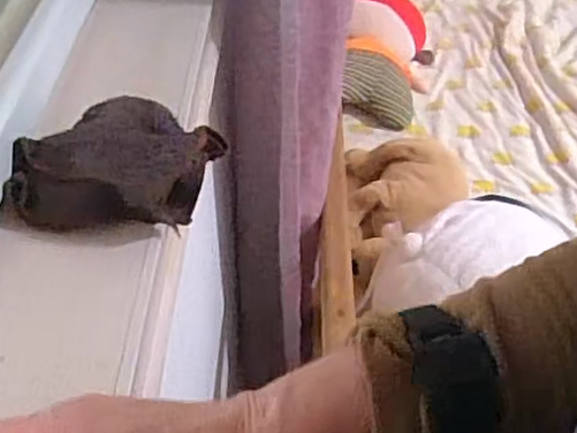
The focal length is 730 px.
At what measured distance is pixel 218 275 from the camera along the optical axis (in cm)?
88.9

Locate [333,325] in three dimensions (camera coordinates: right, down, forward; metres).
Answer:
(0.054, 0.130, 0.863)

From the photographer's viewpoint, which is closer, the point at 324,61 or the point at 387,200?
the point at 324,61

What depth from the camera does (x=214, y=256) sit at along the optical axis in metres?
0.880

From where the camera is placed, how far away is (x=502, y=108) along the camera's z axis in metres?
1.548

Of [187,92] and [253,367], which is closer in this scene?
[187,92]

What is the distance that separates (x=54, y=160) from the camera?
48.0 cm

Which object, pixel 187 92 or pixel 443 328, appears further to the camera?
pixel 187 92

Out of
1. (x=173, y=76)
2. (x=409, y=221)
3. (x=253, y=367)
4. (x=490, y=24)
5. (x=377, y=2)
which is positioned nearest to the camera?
(x=173, y=76)

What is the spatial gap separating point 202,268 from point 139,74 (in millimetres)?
251

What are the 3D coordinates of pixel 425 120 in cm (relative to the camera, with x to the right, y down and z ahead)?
(30.3, -21.2, 159.3)

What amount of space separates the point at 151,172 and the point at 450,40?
1.433 metres

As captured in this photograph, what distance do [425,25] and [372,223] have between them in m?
0.801

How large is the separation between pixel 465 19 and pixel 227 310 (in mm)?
1222

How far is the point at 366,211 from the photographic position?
1230 millimetres

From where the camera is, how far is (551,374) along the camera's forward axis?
0.315m

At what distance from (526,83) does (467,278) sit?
858 mm

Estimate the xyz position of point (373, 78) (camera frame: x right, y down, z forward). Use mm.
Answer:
(178, -287, 1508)

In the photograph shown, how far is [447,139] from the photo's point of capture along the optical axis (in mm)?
1494

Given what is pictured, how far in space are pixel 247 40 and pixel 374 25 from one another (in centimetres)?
72.4

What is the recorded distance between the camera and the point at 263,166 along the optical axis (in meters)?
1.022

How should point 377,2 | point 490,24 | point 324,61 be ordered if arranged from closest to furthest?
1. point 324,61
2. point 377,2
3. point 490,24

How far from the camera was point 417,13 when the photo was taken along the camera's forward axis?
179.1cm
